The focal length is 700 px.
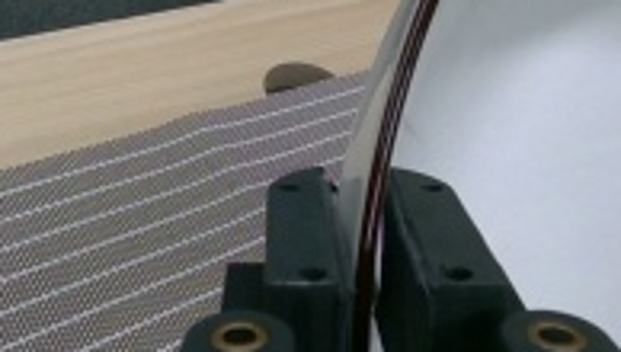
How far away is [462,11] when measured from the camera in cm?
13.6

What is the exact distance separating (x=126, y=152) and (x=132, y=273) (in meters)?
0.065

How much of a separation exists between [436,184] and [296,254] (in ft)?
0.095

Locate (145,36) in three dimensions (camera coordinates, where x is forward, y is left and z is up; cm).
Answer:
(36.8, 8.8, 7.4)

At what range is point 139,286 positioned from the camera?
26.4 cm

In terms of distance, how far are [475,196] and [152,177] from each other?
0.592 feet

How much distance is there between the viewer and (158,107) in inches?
13.17

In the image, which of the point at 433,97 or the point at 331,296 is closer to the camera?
the point at 331,296

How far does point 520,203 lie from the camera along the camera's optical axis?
166 mm

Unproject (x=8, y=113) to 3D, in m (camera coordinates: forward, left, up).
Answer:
(0.304, 0.133, 0.028)

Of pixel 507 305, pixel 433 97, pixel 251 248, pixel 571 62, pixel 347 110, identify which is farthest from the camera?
pixel 347 110

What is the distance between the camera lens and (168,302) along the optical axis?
26.4cm

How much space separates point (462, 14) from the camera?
0.136m

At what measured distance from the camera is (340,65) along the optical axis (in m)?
0.401

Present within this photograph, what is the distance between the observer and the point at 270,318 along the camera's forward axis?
74 mm

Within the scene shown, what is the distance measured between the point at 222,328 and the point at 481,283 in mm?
28

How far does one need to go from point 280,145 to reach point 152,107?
0.064 m

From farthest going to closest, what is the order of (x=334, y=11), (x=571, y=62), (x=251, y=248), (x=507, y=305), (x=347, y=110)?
(x=334, y=11) → (x=347, y=110) → (x=251, y=248) → (x=571, y=62) → (x=507, y=305)

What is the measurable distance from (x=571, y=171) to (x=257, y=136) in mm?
190

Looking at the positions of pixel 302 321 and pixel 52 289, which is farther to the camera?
pixel 52 289

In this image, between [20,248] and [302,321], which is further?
[20,248]

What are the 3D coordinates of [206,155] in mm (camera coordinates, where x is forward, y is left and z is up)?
(321, 48, 10)

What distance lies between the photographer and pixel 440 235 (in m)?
0.086
